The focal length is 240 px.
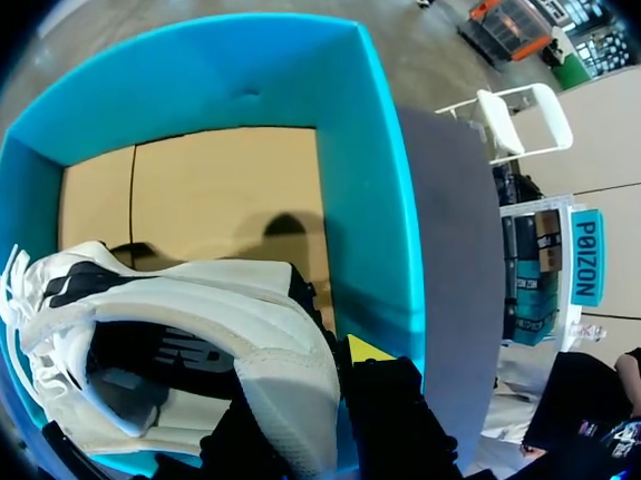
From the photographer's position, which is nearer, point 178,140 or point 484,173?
point 178,140

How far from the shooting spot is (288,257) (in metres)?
0.23

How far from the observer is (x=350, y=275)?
7.20 inches

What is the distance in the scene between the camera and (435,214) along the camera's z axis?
28.0cm

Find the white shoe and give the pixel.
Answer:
[182,312]

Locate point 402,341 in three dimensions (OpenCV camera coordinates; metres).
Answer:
(0.045, 0.056, 0.115)

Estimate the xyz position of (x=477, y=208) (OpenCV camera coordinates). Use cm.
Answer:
(24.4, -5.2, 30.4)

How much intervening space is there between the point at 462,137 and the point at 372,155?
11.67 inches

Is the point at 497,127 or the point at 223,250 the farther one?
the point at 497,127

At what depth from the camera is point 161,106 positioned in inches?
6.01

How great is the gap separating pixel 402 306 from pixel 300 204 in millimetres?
152

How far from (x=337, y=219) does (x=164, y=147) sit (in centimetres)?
20.3

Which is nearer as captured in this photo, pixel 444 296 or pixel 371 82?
pixel 371 82

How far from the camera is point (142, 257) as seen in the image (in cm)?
19.0

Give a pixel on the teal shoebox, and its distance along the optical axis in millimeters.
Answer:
[387,199], 121 millimeters

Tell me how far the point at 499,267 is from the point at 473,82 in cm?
228.8

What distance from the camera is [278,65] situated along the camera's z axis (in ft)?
0.48

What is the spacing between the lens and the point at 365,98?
0.413ft

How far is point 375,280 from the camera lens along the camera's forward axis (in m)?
0.14
